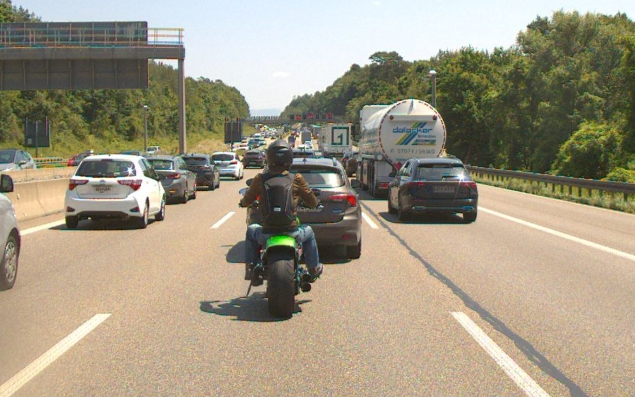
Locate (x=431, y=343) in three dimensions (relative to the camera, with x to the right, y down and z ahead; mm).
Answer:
(951, 1144, 8570)

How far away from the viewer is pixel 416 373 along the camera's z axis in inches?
295

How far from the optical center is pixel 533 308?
34.7 ft

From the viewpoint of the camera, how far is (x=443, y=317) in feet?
32.9

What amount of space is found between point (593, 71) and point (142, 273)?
2701 inches

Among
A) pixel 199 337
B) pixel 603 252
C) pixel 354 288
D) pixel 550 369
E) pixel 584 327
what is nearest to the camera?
pixel 550 369

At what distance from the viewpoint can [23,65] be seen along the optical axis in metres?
64.0

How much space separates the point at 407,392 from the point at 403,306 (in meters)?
4.06

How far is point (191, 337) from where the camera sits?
29.1 feet

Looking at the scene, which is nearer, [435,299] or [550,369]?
[550,369]

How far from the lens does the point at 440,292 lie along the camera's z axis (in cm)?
1181

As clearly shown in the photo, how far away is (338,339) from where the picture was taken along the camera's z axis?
28.7 ft

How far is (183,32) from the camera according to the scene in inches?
2509

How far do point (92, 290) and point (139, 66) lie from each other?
177 ft

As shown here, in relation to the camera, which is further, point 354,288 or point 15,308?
point 354,288

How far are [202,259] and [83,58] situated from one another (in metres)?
50.1

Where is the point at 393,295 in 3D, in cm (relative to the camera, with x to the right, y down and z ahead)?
(84, 103, 1150)

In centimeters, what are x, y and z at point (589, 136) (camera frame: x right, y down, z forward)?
(1818, -393, 6829)

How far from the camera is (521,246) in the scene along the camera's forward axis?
17.9 metres

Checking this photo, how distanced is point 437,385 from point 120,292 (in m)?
5.61

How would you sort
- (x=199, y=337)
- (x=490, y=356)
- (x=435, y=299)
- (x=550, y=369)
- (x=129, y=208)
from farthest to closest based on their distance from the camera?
(x=129, y=208)
(x=435, y=299)
(x=199, y=337)
(x=490, y=356)
(x=550, y=369)

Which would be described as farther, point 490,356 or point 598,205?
point 598,205

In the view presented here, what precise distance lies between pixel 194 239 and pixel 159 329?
9.79 meters
